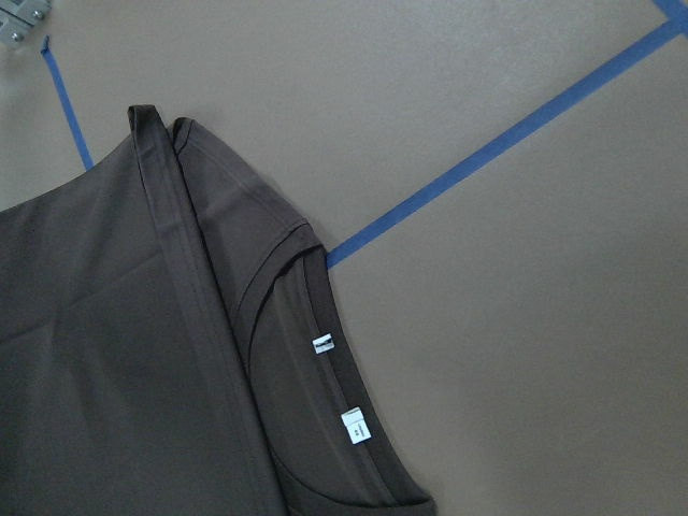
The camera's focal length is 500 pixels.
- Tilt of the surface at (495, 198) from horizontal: 0°
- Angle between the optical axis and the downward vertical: 25°
